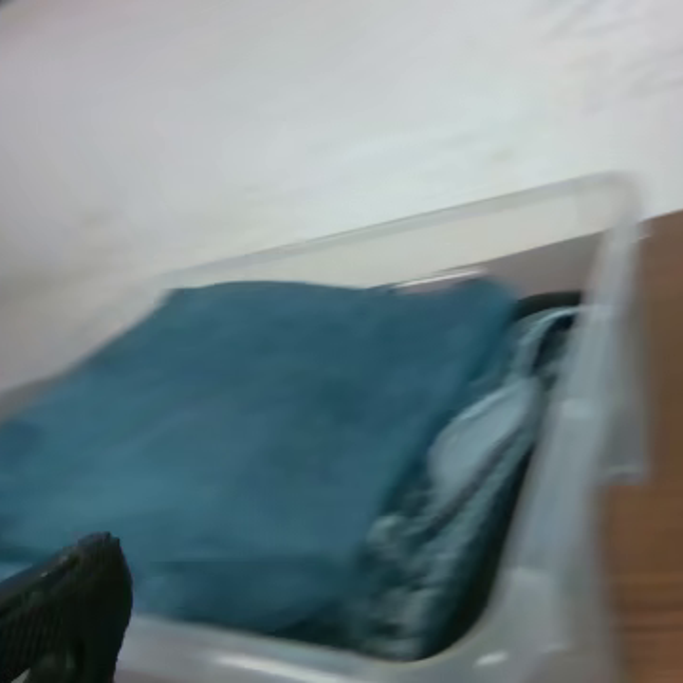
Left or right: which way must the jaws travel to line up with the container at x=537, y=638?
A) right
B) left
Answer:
A
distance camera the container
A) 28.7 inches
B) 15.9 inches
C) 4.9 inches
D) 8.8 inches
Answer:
C
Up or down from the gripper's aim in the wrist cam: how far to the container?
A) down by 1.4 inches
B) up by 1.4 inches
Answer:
A
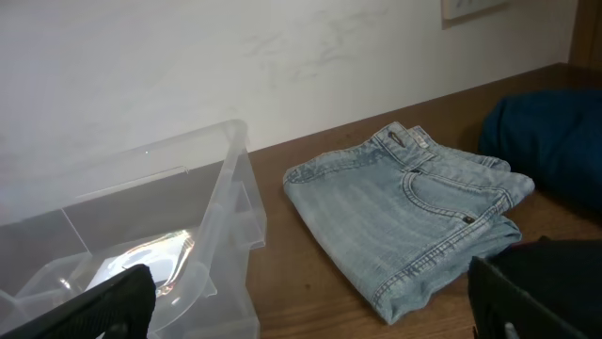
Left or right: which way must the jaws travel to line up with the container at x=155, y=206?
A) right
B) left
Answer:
B
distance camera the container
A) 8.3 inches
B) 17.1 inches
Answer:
B
